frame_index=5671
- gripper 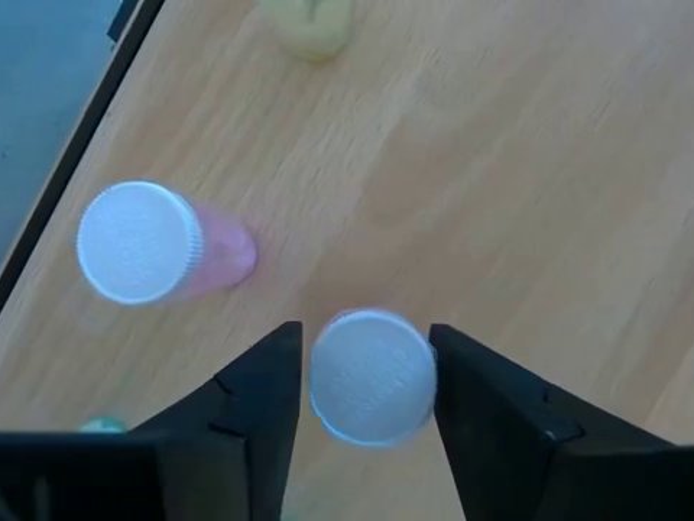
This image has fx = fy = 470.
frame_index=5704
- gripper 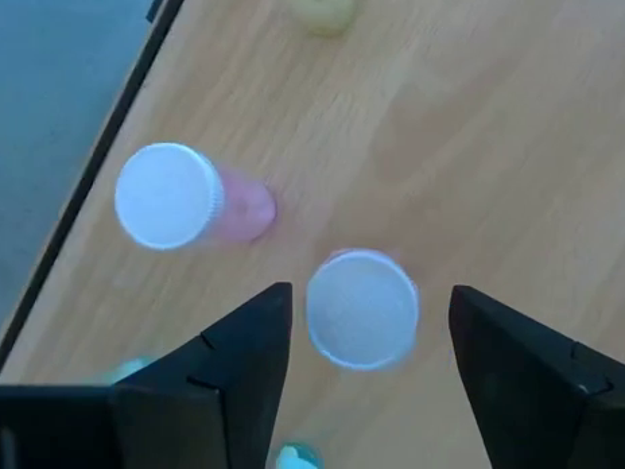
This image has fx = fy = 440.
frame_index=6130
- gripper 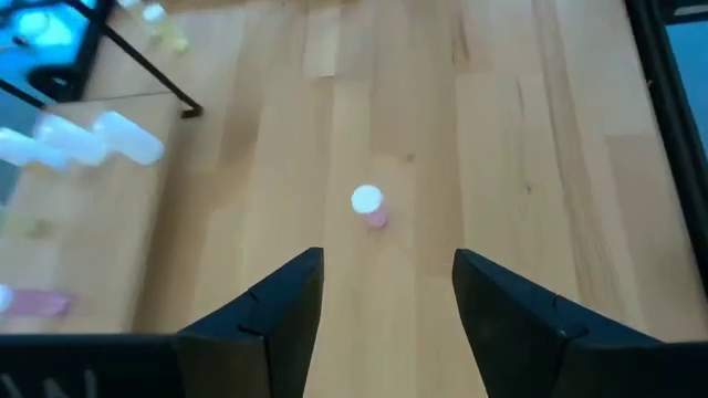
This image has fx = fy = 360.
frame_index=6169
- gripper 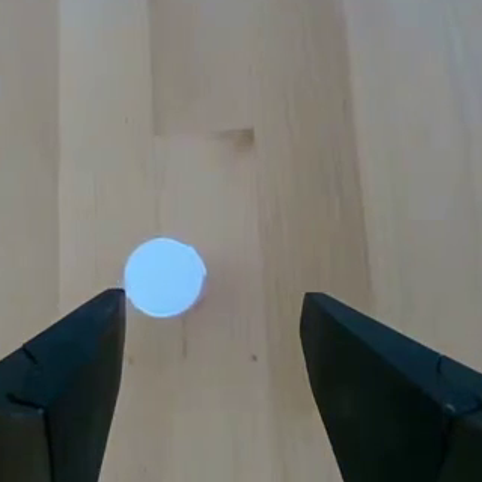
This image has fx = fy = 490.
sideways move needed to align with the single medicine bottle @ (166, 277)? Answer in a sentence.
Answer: For the fingers to line up with the single medicine bottle @ (166, 277), the hand should shift 0.012 m left.
